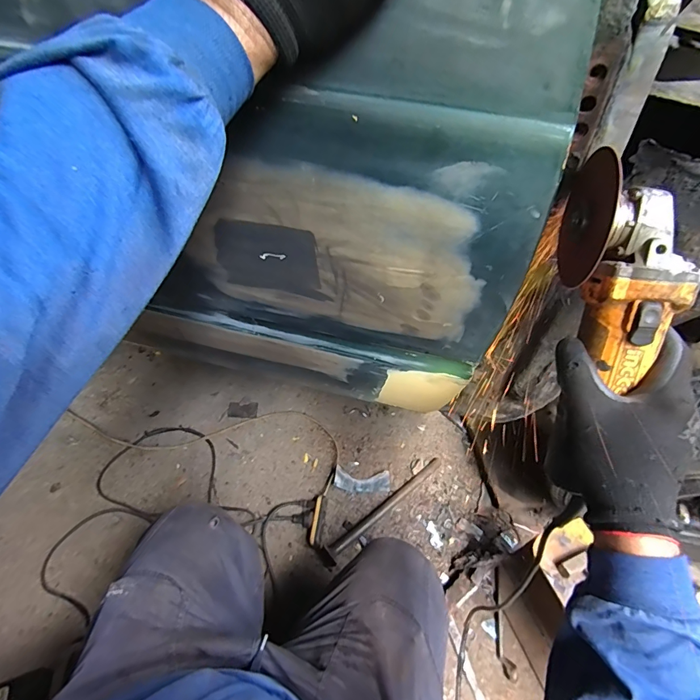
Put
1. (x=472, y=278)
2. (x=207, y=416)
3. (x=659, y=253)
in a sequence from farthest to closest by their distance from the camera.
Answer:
(x=207, y=416), (x=472, y=278), (x=659, y=253)

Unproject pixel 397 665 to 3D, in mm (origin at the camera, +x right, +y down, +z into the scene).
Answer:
(60, 397, 493)

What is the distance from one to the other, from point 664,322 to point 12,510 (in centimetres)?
129.0

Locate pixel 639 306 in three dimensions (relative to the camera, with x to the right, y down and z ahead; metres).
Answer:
(0.217, -0.033, 0.294)

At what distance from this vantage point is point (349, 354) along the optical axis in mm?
499

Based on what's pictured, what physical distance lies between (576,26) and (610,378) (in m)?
0.245

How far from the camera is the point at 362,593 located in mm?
569

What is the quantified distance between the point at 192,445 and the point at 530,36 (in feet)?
3.537

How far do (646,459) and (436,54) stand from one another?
31.7 cm

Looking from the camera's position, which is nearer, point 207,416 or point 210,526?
point 210,526

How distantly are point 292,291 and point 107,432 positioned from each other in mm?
934

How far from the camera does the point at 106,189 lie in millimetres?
190

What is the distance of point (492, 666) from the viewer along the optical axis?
0.788m

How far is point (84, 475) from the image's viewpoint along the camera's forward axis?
39.26 inches

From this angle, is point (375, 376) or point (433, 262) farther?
point (375, 376)

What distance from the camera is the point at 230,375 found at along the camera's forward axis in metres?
1.215

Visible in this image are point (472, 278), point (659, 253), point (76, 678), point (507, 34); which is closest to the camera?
point (507, 34)

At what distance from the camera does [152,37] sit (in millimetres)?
188

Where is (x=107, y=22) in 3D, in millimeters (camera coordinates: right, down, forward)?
(-114, -154, 184)

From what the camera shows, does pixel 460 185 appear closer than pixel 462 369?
Yes

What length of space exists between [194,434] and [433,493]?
661 mm

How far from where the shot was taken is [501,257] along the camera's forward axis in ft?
1.080

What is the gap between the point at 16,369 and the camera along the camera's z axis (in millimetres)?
183
